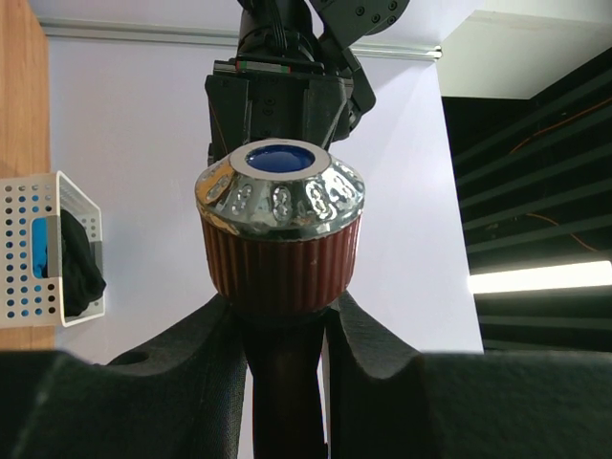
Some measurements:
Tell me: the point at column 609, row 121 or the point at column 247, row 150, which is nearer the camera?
The point at column 247, row 150.
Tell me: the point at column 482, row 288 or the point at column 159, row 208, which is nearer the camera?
The point at column 159, row 208.
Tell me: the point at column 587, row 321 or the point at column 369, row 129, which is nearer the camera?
The point at column 369, row 129.
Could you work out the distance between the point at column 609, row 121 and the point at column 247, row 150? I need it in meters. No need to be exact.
2.2 meters.
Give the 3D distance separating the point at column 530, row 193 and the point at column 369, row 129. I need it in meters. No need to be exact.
1.6 meters.
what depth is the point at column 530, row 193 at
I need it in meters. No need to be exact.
2.2 meters.
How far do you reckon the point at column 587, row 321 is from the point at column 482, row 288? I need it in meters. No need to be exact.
0.6 meters.
